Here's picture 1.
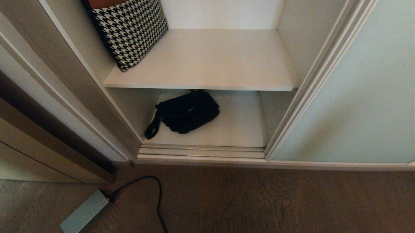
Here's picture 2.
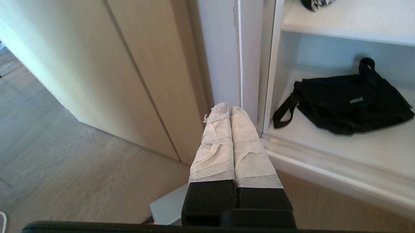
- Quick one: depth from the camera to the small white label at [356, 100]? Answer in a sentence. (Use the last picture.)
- The small white label at [356, 100] sits about 30.8 in away.
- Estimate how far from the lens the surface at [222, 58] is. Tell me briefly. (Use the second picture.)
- Looks like 20.0 in.
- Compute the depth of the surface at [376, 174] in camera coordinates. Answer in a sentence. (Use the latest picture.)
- I'd estimate 27.2 in.
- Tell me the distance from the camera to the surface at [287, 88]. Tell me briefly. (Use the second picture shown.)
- About 38.3 in.
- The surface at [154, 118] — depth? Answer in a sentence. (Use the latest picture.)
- It's 26.2 in away.
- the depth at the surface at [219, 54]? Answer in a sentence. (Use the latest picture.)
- The depth is 19.8 in.
